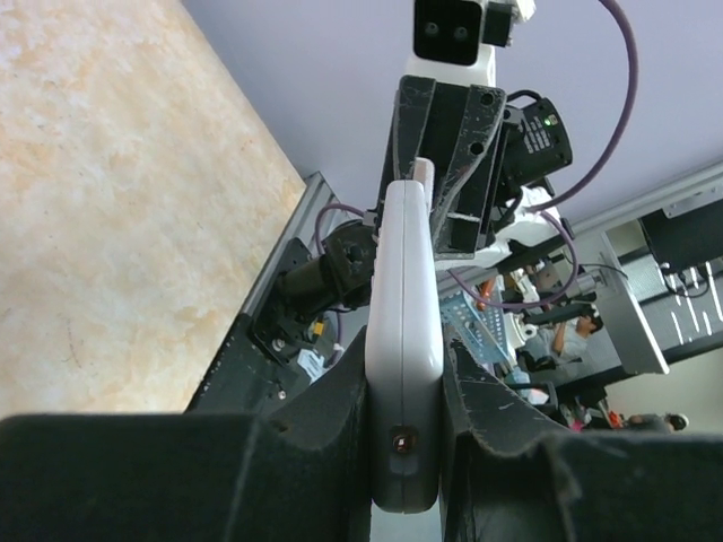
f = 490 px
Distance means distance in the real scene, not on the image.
What's the as-the-crow-flies distance from the point at 106,398 to the point at 315,93? -> Approximately 0.550 m.
How far does the point at 449,136 lie from the point of view of this shot? -> Estimated at 0.283 m.
am i right that the point at 106,398 is further from camera than the point at 315,93 -> no
Compared with the point at 134,51, is the point at 644,396 farther from the camera? -> yes
